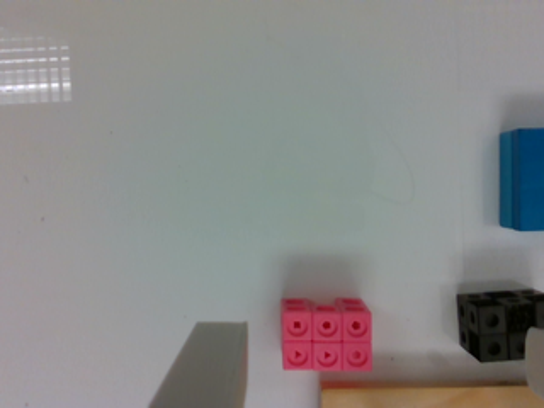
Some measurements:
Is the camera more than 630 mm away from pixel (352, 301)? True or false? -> false
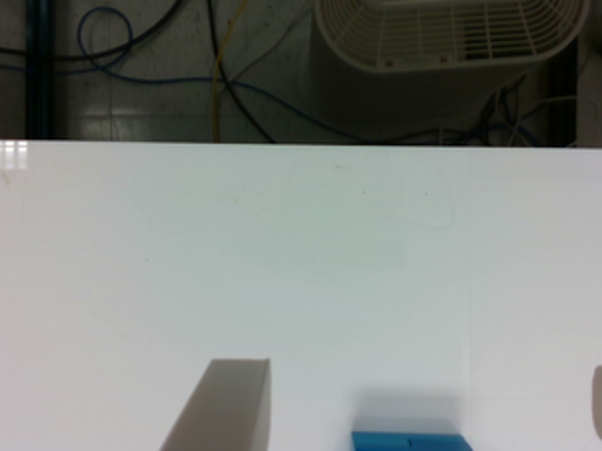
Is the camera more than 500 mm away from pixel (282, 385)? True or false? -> false
